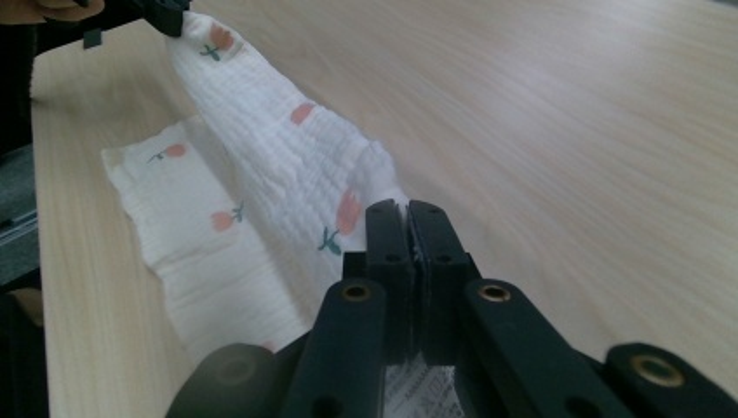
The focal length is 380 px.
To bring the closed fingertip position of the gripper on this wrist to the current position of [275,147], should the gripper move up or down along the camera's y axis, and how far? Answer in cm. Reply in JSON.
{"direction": "up", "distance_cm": 3.8}

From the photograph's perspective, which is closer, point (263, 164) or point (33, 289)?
point (263, 164)

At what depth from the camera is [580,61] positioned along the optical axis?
0.322 metres

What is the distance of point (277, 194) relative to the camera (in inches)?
7.21

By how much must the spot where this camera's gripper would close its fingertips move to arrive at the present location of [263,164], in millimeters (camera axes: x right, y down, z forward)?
(-62, -29, 81)

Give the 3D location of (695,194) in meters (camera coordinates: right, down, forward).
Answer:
(0.197, -0.009, 0.226)

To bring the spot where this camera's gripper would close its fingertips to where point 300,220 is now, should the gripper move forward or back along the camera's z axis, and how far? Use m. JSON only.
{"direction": "forward", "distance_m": 0.056}

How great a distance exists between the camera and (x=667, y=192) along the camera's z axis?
0.230 meters

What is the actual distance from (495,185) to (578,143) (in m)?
0.073

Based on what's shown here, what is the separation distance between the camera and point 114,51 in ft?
1.414

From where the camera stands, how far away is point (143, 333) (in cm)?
20.7

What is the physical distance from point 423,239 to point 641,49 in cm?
35.8

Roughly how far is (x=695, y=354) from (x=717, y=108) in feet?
0.644

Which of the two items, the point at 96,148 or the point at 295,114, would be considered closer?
the point at 295,114

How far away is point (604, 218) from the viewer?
22.3 cm

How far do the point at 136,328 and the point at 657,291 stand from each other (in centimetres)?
27.9

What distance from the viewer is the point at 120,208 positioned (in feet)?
0.889

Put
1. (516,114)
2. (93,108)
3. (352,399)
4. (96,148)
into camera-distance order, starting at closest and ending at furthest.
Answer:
(352,399), (516,114), (96,148), (93,108)

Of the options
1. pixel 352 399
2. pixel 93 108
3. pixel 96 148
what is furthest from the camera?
pixel 93 108

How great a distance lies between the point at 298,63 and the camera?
367mm

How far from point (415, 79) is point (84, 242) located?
0.280 m

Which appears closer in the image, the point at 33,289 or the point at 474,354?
the point at 474,354

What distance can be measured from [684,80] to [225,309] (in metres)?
0.371

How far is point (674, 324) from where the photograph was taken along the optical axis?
0.596ft

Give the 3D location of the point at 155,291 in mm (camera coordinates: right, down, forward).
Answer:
(-126, 49, 223)

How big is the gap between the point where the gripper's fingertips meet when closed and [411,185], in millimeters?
146

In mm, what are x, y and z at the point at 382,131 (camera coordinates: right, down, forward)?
(11, -59, 292)
